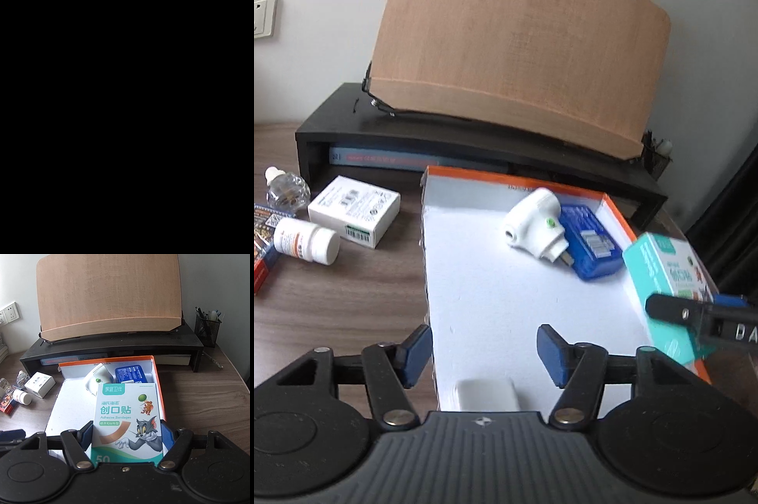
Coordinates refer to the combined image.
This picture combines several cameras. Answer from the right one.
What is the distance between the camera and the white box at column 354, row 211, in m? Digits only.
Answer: 0.235
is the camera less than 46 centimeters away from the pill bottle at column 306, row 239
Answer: yes
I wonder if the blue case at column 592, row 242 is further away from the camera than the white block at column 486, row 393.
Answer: yes
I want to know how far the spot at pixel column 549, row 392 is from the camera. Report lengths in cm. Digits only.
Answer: 20.3
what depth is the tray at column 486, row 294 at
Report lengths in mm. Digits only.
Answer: 250
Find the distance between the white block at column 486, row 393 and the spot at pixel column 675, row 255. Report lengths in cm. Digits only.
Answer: 17.6
